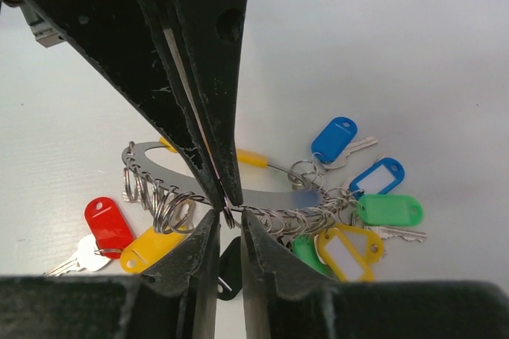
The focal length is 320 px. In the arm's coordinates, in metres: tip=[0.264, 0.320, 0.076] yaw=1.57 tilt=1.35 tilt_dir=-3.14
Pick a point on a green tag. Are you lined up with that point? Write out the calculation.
Green tag: at (383, 209)
Spot straight below the gripper: (231, 252)
Error right in the picture ≈ 0.106 m
Error up in the picture ≈ 0.028 m
Picture right, in the arm's axes = (cos(yaw), sin(yaw)) = (cos(1.57), sin(1.57)) = (0.001, 1.000)
Picture up, in the arm's axes = (-sin(yaw), cos(yaw)) = (-1.000, 0.001)
Move = error right × picture right + error up × picture up = 0.106 × (0.001, 1.000) + 0.028 × (-1.000, 0.001) = (-0.028, 0.106) m
Goal = tip + move = (0.264, 0.320) + (-0.028, 0.106) = (0.236, 0.426) m
Length of the move = √((-0.028)² + 0.106²) = 0.110 m
Lined up (within 0.02 m)? 0.110 ≥ 0.02, so no
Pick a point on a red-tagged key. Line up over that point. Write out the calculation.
Red-tagged key: at (108, 225)
Spot straight below the gripper: (231, 252)
Error right in the picture ≈ -0.084 m
Error up in the picture ≈ 0.017 m
Picture right, in the arm's axes = (cos(yaw), sin(yaw)) = (cos(1.57), sin(1.57)) = (0.001, 1.000)
Picture up, in the arm's axes = (-sin(yaw), cos(yaw)) = (-1.000, 0.001)
Move = error right × picture right + error up × picture up = -0.084 × (0.001, 1.000) + 0.017 × (-1.000, 0.001) = (-0.017, -0.084) m
Goal = tip + move = (0.264, 0.320) + (-0.017, -0.084) = (0.247, 0.236) m
Length of the move = √((-0.017)² + (-0.084)²) = 0.086 m
Lined up already (within 0.02 m)? 0.086 ≥ 0.02, so no
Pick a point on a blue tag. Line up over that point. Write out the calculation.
Blue tag: at (330, 143)
Spot straight below the gripper: (231, 252)
Error right in the picture ≈ 0.076 m
Error up in the picture ≈ 0.082 m
Picture right, in the arm's axes = (cos(yaw), sin(yaw)) = (cos(1.57), sin(1.57)) = (0.001, 1.000)
Picture up, in the arm's axes = (-sin(yaw), cos(yaw)) = (-1.000, 0.001)
Move = error right × picture right + error up × picture up = 0.076 × (0.001, 1.000) + 0.082 × (-1.000, 0.001) = (-0.082, 0.076) m
Goal = tip + move = (0.264, 0.320) + (-0.082, 0.076) = (0.182, 0.396) m
Length of the move = √((-0.082)² + 0.076²) = 0.112 m
Lined up already (within 0.02 m)? 0.112 ≥ 0.02, so no
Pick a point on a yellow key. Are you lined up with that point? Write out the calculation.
Yellow key: at (339, 254)
Spot straight below the gripper: (231, 252)
Error right in the picture ≈ 0.067 m
Error up in the picture ≈ -0.005 m
Picture right, in the arm's axes = (cos(yaw), sin(yaw)) = (cos(1.57), sin(1.57)) = (0.001, 1.000)
Picture up, in the arm's axes = (-sin(yaw), cos(yaw)) = (-1.000, 0.001)
Move = error right × picture right + error up × picture up = 0.067 × (0.001, 1.000) + (-0.005) × (-1.000, 0.001) = (0.005, 0.067) m
Goal = tip + move = (0.264, 0.320) + (0.005, 0.067) = (0.269, 0.387) m
Length of the move = √(0.005² + 0.067²) = 0.067 m
Lined up (within 0.02 m)? 0.067 ≥ 0.02, so no
